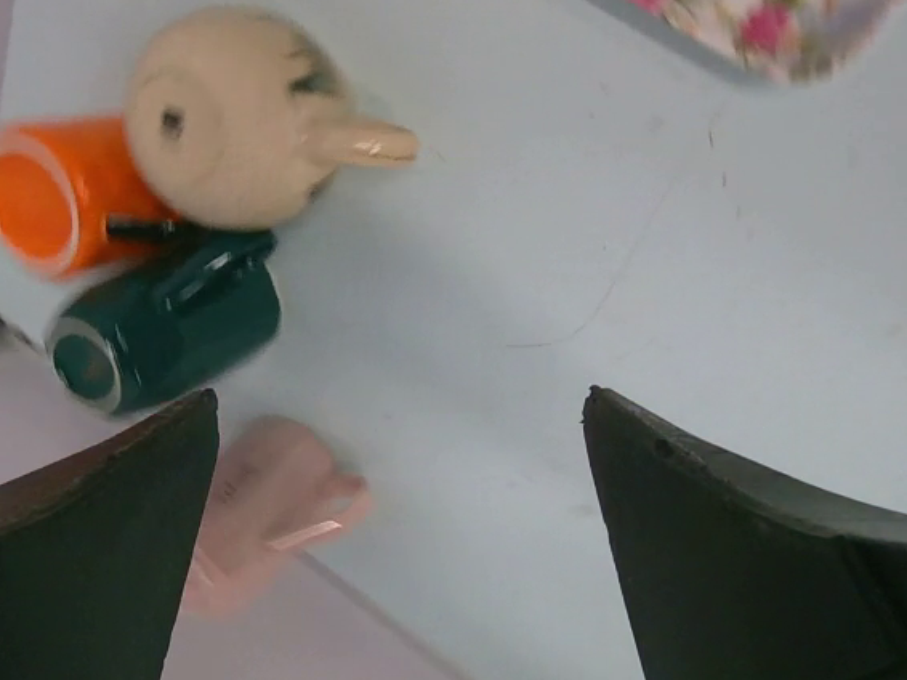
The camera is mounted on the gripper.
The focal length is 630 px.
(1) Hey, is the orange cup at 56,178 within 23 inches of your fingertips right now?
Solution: yes
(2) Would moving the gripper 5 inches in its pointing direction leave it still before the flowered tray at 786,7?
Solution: yes
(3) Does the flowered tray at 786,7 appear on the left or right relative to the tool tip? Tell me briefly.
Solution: Confirmed: right.
